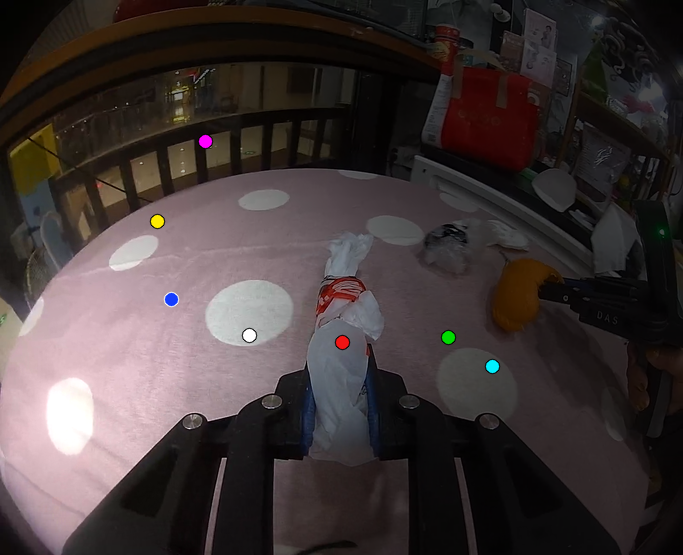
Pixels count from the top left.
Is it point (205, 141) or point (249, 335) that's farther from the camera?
point (205, 141)

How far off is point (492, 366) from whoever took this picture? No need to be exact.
approximately 0.18 metres

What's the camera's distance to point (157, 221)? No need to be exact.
approximately 0.29 metres

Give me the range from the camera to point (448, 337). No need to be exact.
approximately 0.20 metres

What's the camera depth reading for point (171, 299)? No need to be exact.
approximately 0.20 metres

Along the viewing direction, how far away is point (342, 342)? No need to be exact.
approximately 0.10 metres

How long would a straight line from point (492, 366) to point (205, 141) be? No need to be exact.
approximately 1.02 metres

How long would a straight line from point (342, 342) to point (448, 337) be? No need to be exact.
approximately 0.13 metres

